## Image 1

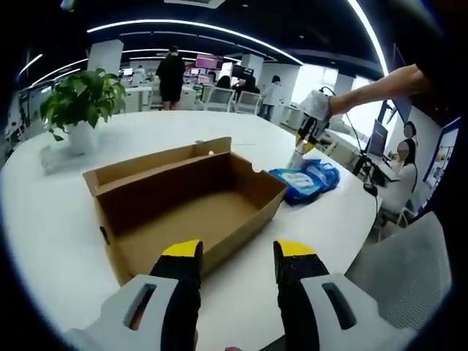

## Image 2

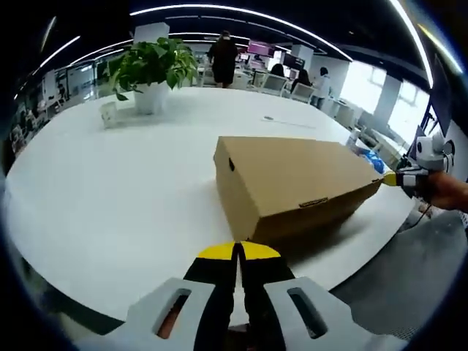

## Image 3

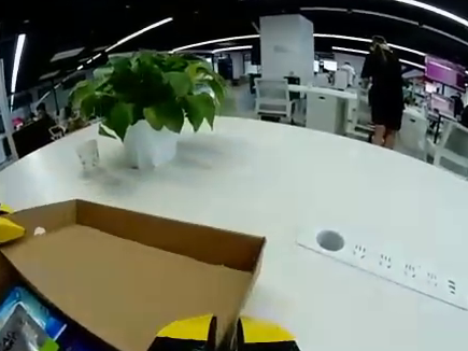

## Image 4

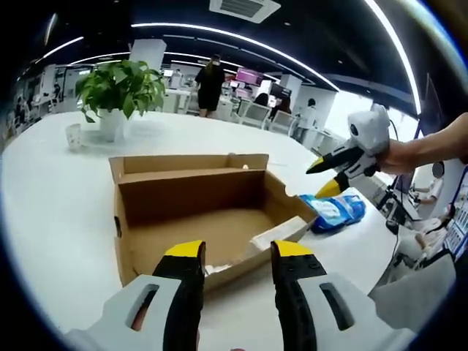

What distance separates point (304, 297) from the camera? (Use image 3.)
Around 21.4 centimeters

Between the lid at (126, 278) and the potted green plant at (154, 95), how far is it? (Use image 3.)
Around 38.0 centimeters

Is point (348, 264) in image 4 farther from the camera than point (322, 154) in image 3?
No

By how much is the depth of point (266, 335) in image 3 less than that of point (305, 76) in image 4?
488.4 centimeters

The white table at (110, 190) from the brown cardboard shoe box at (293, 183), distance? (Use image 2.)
Around 30.9 centimeters

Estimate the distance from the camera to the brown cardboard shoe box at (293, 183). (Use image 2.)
Around 15.6 centimeters

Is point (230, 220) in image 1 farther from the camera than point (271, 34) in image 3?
No

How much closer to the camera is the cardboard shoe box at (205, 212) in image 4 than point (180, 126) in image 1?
39.2 centimeters

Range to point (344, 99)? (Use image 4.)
Around 418.7 centimeters

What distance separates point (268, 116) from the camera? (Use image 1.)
Around 378.6 centimeters

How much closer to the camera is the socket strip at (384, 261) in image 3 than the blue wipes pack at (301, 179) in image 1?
17.0 centimeters

